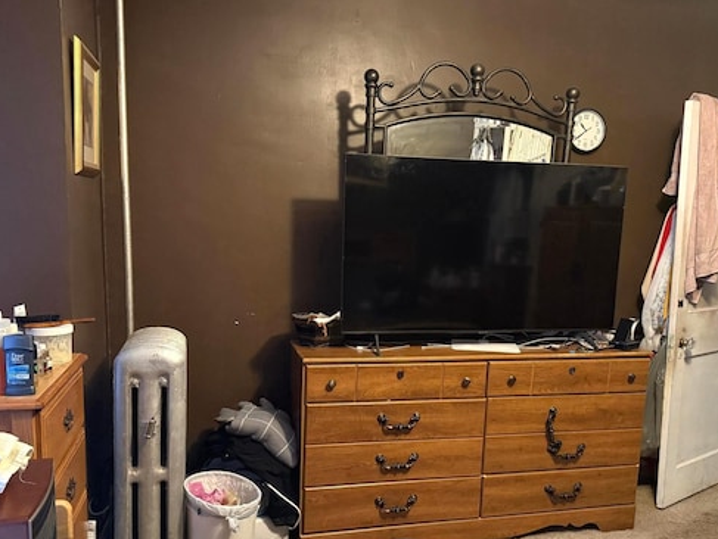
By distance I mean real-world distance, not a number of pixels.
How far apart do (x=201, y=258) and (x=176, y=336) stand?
1.77 ft

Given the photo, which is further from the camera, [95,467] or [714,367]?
[714,367]

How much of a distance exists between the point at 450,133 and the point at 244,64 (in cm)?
95

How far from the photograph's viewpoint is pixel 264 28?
9.45ft

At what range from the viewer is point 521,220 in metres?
2.84

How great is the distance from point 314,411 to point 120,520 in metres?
0.77

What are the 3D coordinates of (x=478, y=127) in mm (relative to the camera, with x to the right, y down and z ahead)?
(545, -647, 3078)

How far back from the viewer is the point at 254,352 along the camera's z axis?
9.78 feet

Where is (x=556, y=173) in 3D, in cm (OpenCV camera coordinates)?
(84, -41, 285)

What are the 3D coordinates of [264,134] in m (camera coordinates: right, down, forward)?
(-0.41, -0.58, 2.92)

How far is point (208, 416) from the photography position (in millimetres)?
2965

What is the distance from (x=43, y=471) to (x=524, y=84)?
2619mm

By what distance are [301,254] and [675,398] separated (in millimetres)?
1901

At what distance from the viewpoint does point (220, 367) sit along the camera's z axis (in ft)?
9.69

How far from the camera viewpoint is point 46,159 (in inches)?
82.3

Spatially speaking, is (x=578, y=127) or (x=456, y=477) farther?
(x=578, y=127)

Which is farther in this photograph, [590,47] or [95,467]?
[590,47]

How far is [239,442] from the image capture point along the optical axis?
103 inches

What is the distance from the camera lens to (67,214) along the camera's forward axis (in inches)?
84.1

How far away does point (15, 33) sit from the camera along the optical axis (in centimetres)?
205

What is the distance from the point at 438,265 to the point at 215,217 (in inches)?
38.3
